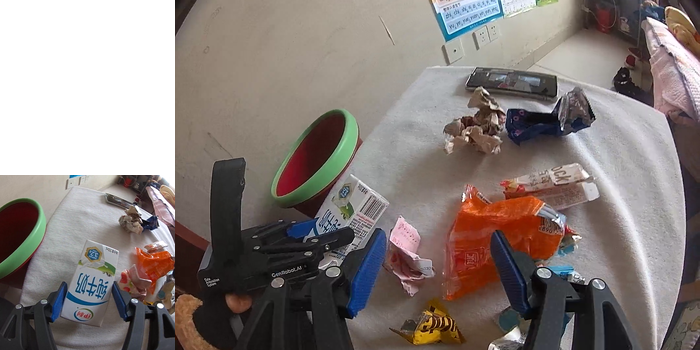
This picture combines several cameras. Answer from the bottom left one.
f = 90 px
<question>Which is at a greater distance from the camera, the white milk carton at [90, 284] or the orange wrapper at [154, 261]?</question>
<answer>orange wrapper</answer>
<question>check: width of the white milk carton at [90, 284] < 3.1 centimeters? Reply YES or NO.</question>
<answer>NO</answer>
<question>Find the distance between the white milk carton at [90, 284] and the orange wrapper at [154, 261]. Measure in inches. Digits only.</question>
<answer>6.7</answer>
